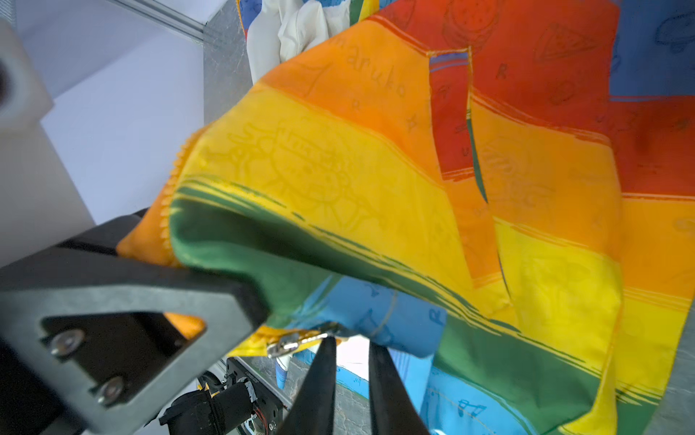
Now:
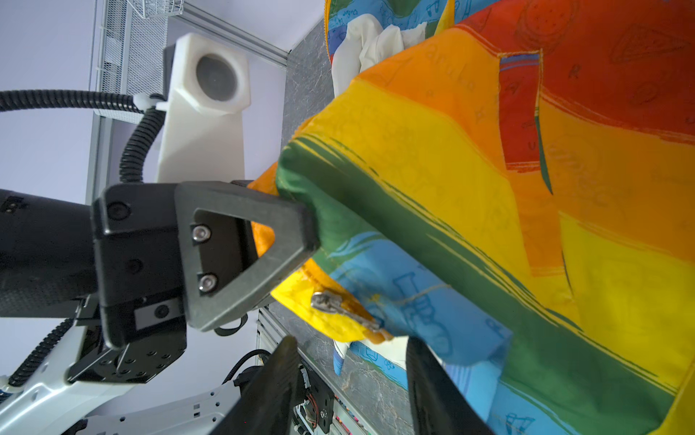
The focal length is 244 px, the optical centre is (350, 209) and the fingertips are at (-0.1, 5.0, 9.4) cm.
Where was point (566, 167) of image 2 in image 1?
[499, 171]
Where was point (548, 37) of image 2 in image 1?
[476, 34]
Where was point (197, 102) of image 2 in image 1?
out of view
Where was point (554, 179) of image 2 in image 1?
[488, 184]
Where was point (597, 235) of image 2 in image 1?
[528, 235]
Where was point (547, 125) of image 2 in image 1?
[480, 128]
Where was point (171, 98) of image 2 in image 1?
out of view
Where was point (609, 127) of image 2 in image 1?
[534, 127]
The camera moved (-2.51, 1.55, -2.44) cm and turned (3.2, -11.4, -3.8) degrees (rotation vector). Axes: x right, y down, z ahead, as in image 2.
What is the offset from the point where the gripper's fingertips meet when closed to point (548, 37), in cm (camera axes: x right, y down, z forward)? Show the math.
In image 1: (476, 34)
Lens distortion: small
With the camera's turn undone = (476, 34) rotated by (-3.2, 11.4, 3.8) degrees = (551, 43)
Shift in y = 43 − 37 = 6 px, too small to triangulate
Estimated depth ≈ 16.2 cm
Right of the camera ≈ 13.2 cm
Down from the camera ≈ -10.7 cm
From the fingertips = (right, down, depth) − fingertips = (13.2, -10.7, 16.2) − (-0.1, 5.0, 9.4) = (13.3, -15.7, 6.8) cm
If I closed now, would that point be between the fingertips? no
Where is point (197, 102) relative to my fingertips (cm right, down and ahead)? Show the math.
In image 1: out of view, so can't triangulate
Estimated depth ≈ 12.9 cm
Right of the camera ≈ -8.2 cm
Down from the camera ≈ -5.3 cm
From the fingertips = (right, down, depth) − fingertips = (-8.2, -5.3, 12.9) − (-0.1, 5.0, 9.4) = (-8.1, -10.3, 3.5) cm
If I closed now, would that point be between the fingertips? no
